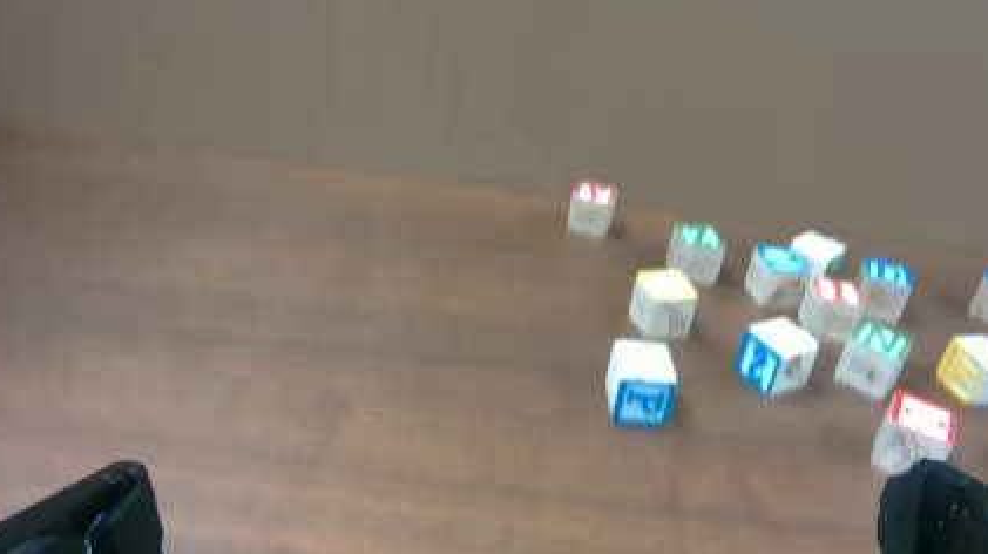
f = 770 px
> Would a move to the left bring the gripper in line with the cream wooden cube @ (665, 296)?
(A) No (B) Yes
A
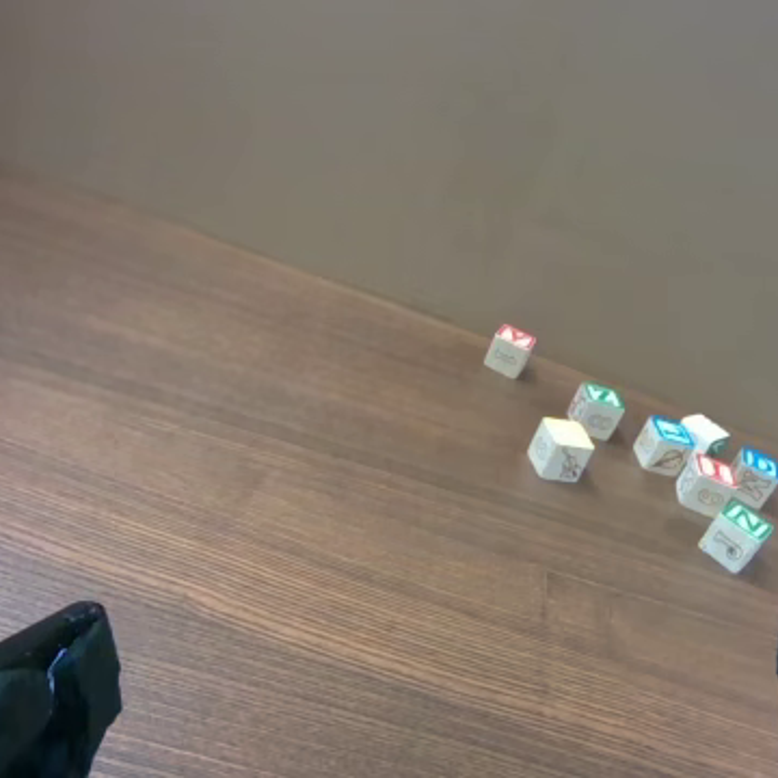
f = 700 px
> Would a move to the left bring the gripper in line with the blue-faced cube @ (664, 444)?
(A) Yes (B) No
B
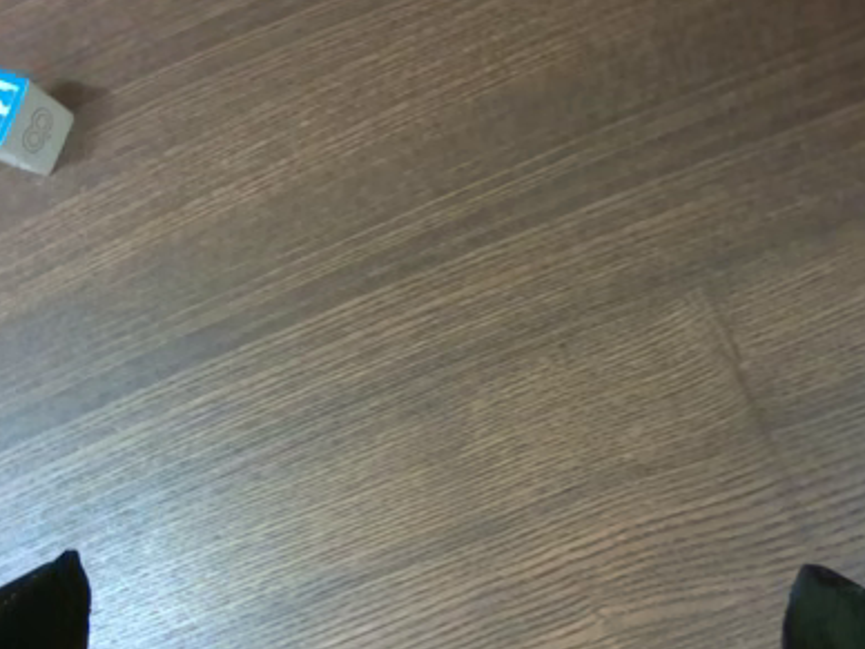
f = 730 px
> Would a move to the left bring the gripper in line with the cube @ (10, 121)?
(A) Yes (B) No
A
